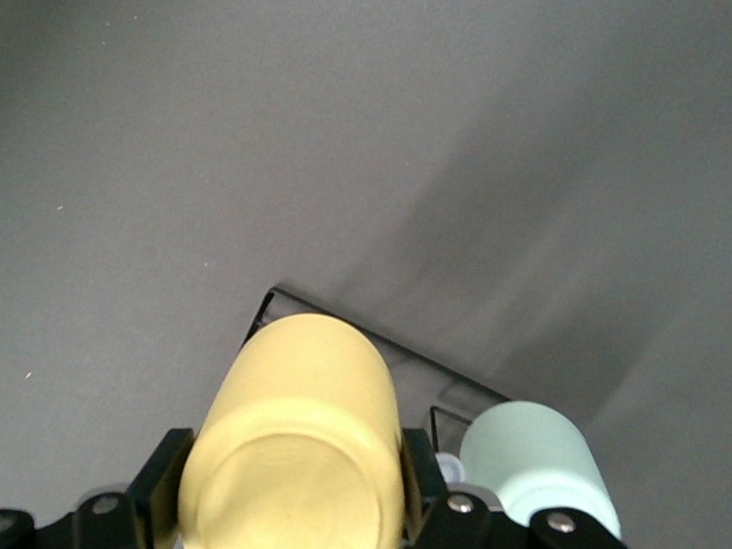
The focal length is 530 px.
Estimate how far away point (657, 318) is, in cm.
37.4
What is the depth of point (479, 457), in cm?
27.9
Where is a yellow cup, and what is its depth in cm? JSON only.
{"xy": [291, 498], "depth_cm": 12.9}
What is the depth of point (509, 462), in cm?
25.0
